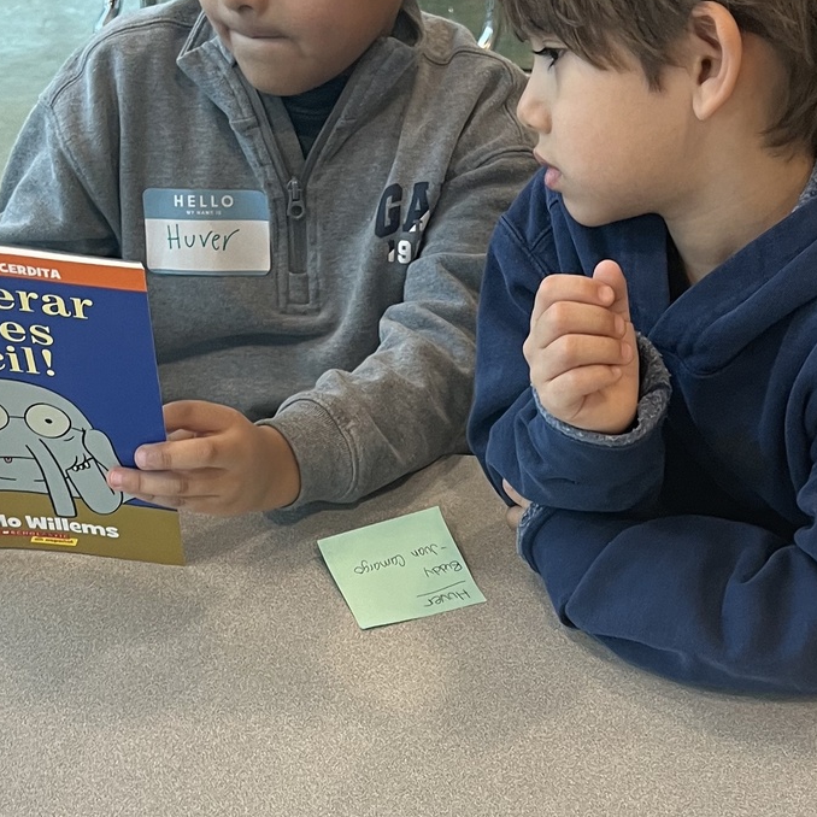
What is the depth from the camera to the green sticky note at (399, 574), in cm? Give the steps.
Opposite edges: (338, 588), (461, 553)
Physical size across the view ≈ 8.0 cm
Size in the image = √((461 - 338)² + (588 - 553)²) = 128 px
Focal length ≈ 1680 px
Distance = focal length × physical size / size in the image = 1680 × 8.0 / 128 = 105.0 cm
